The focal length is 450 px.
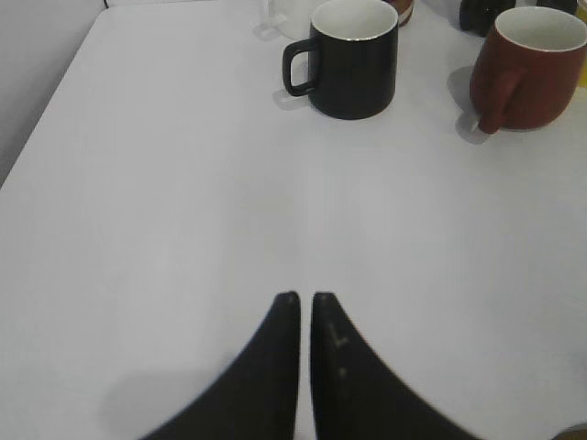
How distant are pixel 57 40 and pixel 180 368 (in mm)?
466

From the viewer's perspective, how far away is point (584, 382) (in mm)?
271

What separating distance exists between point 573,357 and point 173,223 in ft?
0.971

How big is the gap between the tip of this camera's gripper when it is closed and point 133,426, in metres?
0.201

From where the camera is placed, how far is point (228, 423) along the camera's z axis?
0.064 metres

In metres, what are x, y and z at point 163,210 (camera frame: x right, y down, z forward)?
(-0.109, 0.005, 0.379)

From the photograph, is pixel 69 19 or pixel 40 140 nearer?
pixel 40 140

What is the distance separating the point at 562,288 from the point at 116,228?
1.099 ft

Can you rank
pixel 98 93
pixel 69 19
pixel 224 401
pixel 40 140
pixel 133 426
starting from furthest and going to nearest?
pixel 69 19 > pixel 98 93 > pixel 40 140 > pixel 133 426 > pixel 224 401

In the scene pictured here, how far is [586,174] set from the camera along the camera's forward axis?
1.255ft

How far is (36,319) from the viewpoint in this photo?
0.318 meters

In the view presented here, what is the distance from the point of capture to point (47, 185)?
40.6 centimetres

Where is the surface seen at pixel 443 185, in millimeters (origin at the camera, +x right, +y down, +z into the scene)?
(127, -16, 382)

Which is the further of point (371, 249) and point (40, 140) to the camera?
point (40, 140)

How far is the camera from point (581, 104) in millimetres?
446

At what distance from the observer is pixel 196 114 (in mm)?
467

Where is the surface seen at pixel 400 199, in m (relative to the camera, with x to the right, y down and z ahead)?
(0.089, -0.004, 0.375)

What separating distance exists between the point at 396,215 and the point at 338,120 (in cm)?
13.2

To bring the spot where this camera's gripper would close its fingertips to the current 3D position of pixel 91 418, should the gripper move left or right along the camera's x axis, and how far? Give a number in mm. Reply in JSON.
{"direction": "left", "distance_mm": 124}

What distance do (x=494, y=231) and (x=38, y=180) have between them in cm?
39.2

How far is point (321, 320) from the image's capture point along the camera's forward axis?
0.100m

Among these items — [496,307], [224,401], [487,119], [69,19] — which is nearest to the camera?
[224,401]

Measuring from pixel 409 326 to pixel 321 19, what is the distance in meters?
0.295

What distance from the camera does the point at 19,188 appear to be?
40.5 centimetres

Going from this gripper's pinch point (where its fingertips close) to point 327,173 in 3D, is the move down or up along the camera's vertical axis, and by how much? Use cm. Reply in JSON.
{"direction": "up", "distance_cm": 6.3}

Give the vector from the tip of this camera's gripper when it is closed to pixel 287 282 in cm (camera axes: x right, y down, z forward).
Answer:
(-0.7, 2.1, 20.7)
